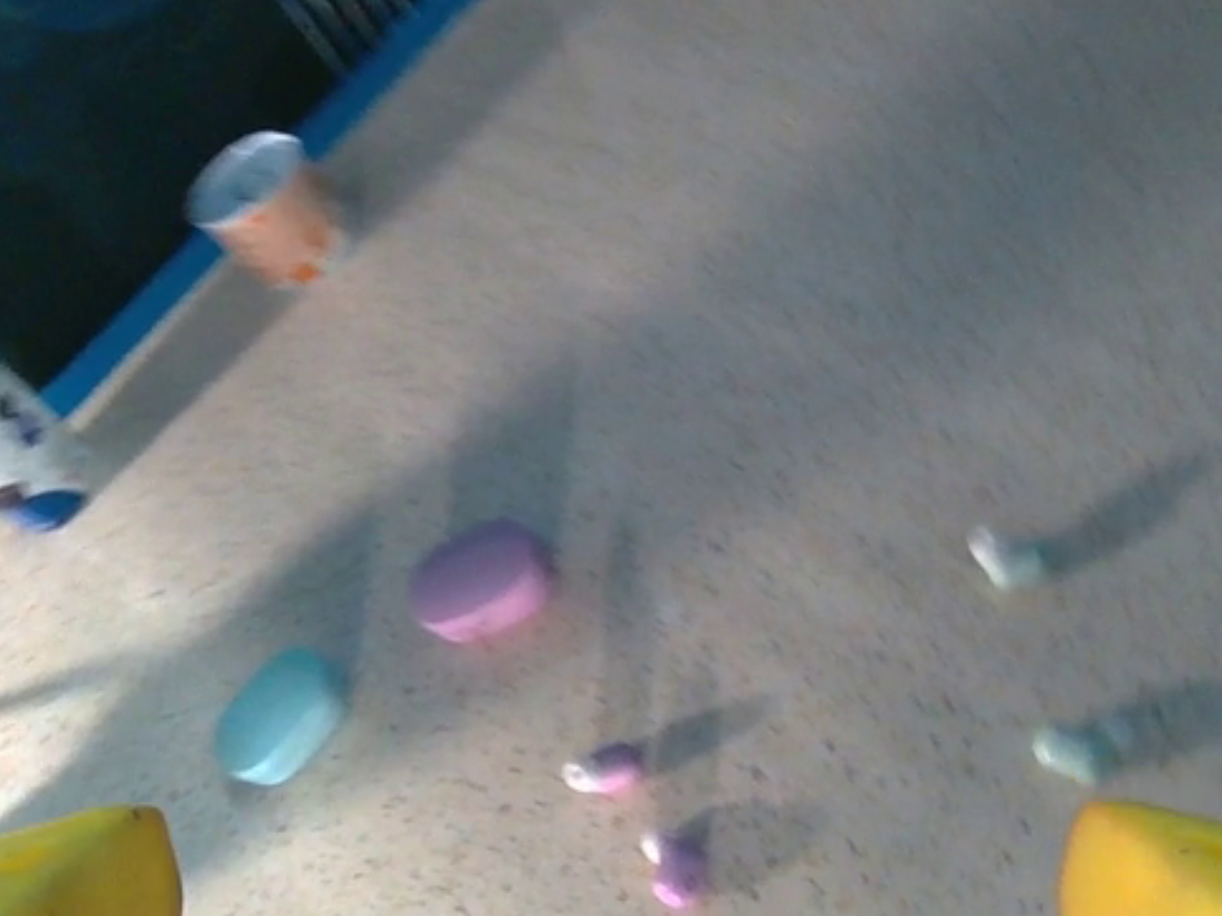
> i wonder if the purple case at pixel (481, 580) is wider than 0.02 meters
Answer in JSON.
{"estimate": true}
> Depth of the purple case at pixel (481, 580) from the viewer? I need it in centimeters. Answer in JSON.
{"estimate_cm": 39.7}
